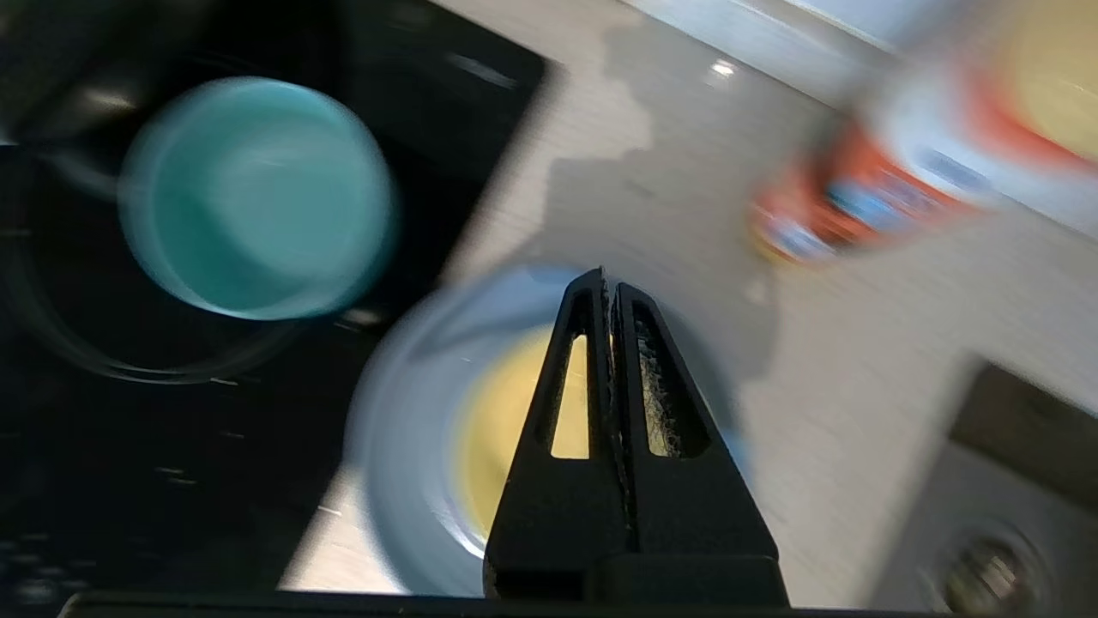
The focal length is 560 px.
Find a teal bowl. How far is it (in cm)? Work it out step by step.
Position in the image: (254, 197)
Endpoints: (121, 167), (395, 230)
Size in the image = sqrt((395 - 121)**2 + (230 - 167)**2) = 281 px
True size ~ 15.8 cm
Depth = focal length * true size / size in the image = 560 * 15.8 / 281 = 31.5 cm
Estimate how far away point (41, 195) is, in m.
0.30
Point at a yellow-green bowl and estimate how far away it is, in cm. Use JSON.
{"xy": [505, 420], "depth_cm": 28.9}
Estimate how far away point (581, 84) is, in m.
0.31
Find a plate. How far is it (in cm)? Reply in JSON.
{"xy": [402, 429], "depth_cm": 29.3}
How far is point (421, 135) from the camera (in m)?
0.31
